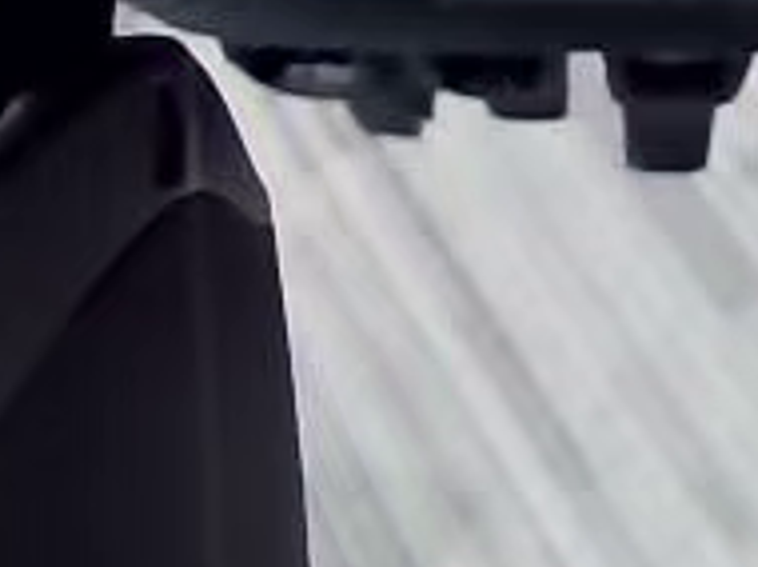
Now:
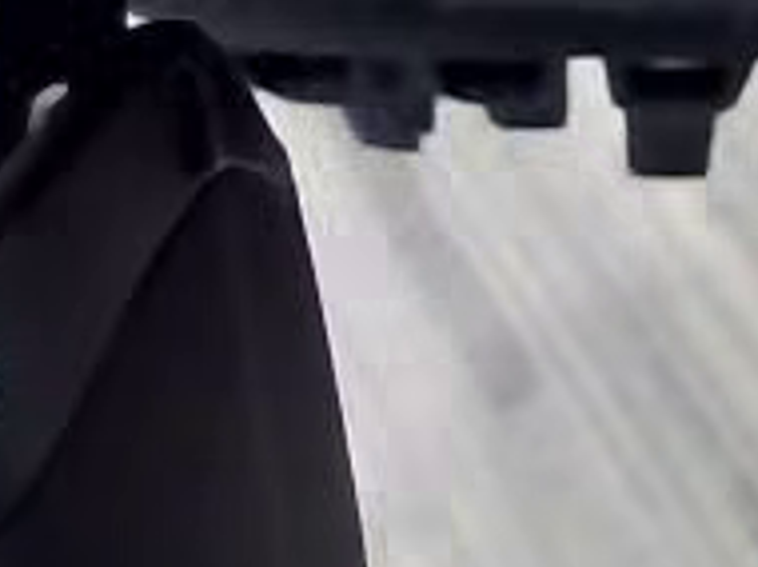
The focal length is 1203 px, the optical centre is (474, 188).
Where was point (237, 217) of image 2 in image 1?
on the gripper
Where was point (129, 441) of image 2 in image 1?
on the gripper
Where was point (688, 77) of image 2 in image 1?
on the gripper
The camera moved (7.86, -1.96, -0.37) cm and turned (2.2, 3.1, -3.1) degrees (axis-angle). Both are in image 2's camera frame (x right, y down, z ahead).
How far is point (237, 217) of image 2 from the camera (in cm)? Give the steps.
Match in image 1: it moves with the camera, so can't triangulate
Depth ≈ 7.5 cm
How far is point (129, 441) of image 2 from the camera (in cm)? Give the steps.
Match in image 1: it moves with the camera, so can't triangulate
Depth ≈ 6.4 cm
